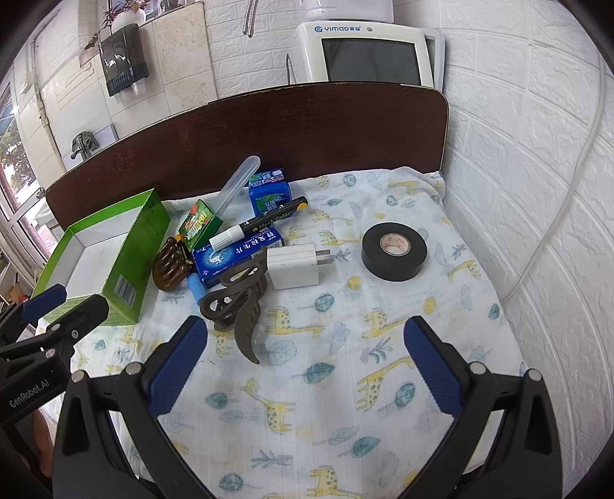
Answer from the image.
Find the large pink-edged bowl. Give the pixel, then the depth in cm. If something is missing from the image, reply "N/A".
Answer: N/A
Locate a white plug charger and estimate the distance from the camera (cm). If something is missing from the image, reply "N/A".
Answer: (297, 267), 22 centimeters
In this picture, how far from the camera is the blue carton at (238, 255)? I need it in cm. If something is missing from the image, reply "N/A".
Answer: 26 centimeters.
